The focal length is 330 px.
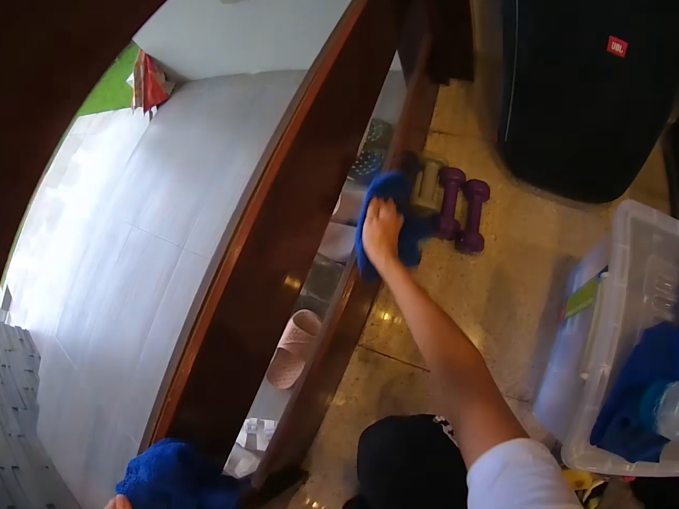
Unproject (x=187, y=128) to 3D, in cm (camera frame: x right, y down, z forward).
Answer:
(-70.2, -59.6, 132.4)

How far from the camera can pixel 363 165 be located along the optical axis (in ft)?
3.08

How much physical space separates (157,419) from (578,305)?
670 mm

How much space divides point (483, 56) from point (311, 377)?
3.379 ft

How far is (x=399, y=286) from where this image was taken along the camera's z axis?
45.1cm

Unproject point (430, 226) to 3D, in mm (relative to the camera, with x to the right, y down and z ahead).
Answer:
(207, -63, 715)

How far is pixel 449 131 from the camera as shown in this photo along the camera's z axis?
0.81 meters

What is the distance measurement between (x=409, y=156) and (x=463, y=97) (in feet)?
1.14

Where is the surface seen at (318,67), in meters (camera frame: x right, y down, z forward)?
(-0.018, -0.208, 0.319)

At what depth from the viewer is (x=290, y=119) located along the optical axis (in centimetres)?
30.2

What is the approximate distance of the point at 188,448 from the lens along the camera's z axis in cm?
22.7

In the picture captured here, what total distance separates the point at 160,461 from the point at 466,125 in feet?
3.12

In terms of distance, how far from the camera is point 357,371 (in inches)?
27.67

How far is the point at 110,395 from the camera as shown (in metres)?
1.03

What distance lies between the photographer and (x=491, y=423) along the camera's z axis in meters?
0.27

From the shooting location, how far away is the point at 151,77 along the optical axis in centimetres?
140.8

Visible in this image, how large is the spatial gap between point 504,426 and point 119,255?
1555mm
